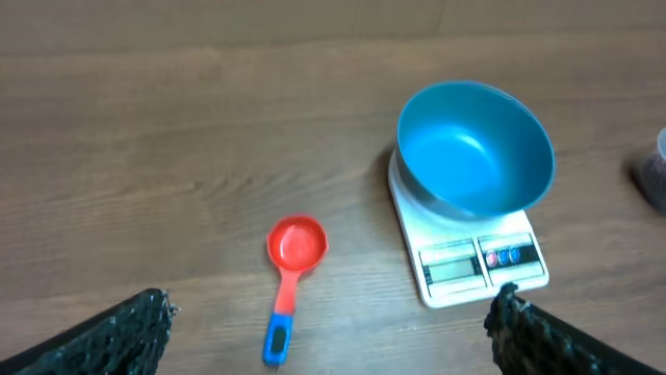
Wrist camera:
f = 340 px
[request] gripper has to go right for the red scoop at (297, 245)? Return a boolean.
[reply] false
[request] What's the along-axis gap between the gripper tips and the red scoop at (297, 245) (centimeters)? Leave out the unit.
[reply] 24.7
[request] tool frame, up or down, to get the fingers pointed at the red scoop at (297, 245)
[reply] down
